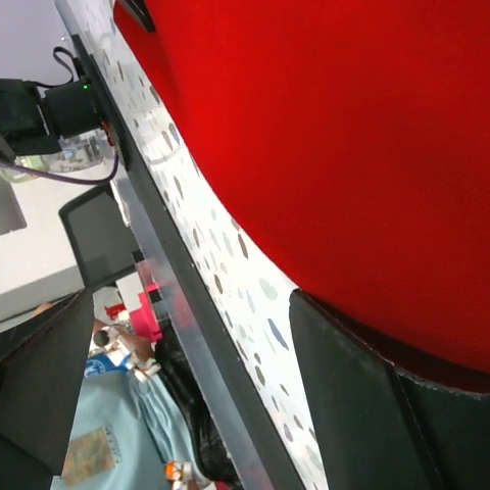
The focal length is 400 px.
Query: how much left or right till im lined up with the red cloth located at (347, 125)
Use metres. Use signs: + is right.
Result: 0.036
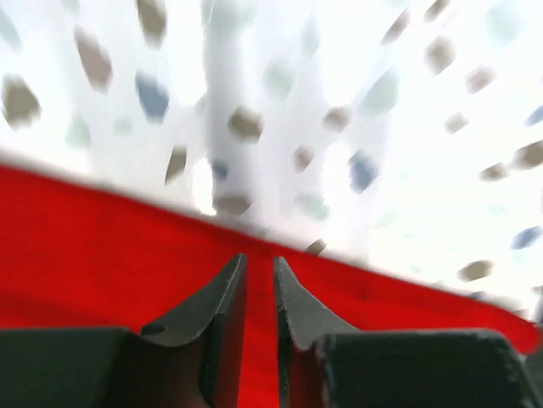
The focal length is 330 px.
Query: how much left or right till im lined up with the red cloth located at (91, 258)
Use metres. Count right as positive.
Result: -0.088
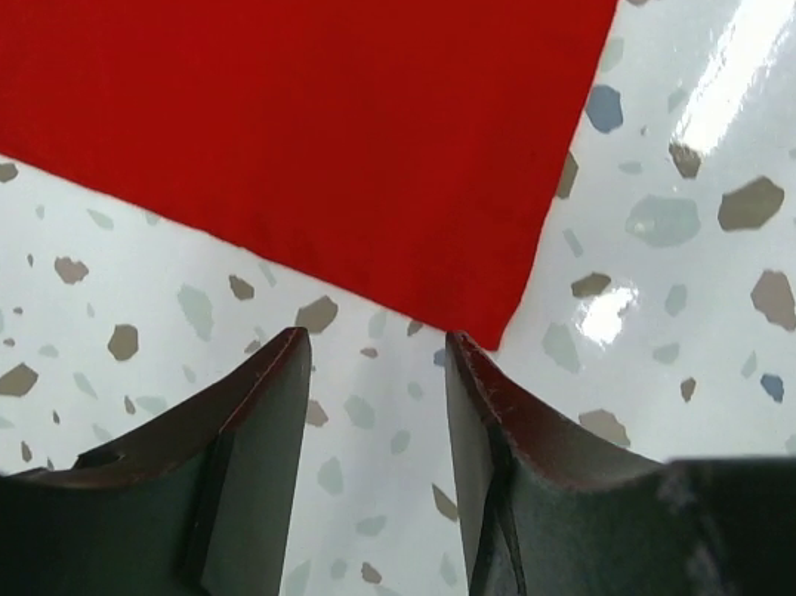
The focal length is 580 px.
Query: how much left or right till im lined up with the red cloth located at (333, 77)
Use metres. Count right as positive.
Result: -0.018
